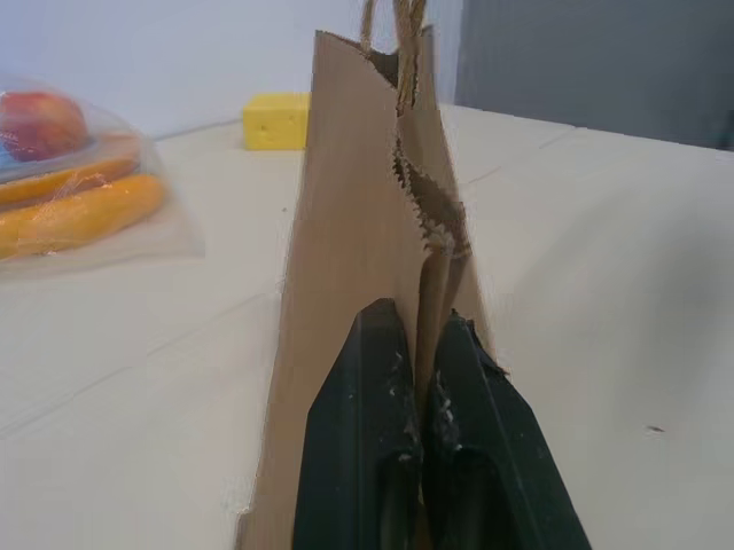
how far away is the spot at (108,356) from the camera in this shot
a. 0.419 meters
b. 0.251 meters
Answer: b.
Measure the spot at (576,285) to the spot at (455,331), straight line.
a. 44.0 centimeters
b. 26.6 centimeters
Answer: b.
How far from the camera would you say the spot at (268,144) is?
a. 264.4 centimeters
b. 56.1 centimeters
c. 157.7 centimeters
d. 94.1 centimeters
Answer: b.
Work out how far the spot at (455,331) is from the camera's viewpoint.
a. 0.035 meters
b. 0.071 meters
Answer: b.
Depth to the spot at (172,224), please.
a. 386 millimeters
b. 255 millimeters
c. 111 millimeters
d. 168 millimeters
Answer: a.
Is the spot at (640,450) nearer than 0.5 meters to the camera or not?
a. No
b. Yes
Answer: b.
